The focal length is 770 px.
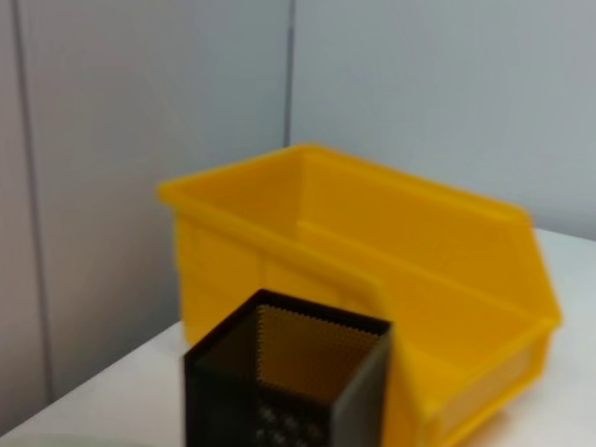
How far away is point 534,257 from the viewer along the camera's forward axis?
1.512ft

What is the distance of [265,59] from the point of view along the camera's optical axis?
74.2cm

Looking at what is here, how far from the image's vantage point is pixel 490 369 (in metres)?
0.42

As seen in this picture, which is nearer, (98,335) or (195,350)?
(195,350)

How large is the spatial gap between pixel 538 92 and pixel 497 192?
0.353 ft

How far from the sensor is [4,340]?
1.558 feet

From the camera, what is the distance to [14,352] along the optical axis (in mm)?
485

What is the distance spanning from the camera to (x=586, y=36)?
2.246ft

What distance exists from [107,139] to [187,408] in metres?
0.25

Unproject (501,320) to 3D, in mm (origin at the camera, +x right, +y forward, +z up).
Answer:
(125, 480, -59)

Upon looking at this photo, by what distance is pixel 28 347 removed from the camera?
496 mm

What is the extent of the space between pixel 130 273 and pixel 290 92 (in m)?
0.32

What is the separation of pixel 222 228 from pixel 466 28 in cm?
39.0

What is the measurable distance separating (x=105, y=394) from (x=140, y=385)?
0.02 metres

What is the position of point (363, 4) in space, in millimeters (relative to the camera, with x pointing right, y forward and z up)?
(64, 760, 215)

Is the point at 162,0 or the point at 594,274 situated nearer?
the point at 162,0

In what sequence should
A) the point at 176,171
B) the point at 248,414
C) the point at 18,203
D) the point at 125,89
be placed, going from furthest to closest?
the point at 176,171
the point at 125,89
the point at 18,203
the point at 248,414

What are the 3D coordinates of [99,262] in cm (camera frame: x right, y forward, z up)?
(-13.9, 54.2, -2.8)

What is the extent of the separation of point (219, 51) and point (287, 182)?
6.26 inches

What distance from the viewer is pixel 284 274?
1.398 feet

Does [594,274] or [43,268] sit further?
[594,274]

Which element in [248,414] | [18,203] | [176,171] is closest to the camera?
[248,414]

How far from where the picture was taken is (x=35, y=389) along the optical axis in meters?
0.51
